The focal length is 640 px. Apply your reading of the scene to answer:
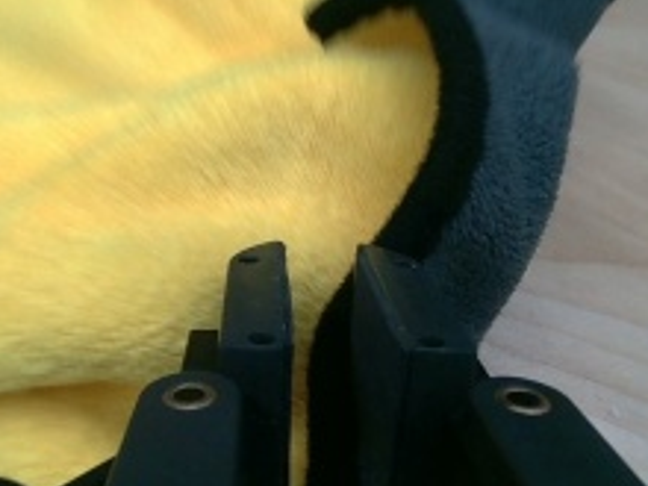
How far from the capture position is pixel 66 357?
11.8 cm

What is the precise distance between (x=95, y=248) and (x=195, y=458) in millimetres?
99

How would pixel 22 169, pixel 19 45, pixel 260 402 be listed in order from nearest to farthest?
pixel 260 402 → pixel 22 169 → pixel 19 45

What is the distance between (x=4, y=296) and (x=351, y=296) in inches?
2.90

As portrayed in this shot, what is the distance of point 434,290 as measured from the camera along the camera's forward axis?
89mm

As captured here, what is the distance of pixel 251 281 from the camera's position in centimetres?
9.4

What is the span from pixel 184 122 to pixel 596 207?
0.384 feet

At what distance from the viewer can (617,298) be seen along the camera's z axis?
0.169 m

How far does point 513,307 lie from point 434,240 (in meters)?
0.057

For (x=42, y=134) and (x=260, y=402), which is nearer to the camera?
(x=260, y=402)

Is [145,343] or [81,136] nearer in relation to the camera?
[145,343]

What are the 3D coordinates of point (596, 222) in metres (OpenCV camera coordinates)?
(0.075, -0.005, 0.185)

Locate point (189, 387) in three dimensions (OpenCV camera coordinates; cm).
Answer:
(-1.5, 1.6, 7.1)

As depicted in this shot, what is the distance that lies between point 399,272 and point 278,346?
2.6cm

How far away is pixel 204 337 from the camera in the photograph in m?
0.090

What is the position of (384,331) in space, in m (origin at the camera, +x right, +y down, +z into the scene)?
(0.007, 0.011, 0.082)

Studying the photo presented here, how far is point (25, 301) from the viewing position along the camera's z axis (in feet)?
0.415

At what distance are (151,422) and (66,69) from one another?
0.161m

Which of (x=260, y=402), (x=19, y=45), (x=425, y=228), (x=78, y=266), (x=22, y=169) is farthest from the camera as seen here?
(x=19, y=45)

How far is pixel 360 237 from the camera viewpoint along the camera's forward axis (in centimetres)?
14.8

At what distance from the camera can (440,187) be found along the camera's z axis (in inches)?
4.84

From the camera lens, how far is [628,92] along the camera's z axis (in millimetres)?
220
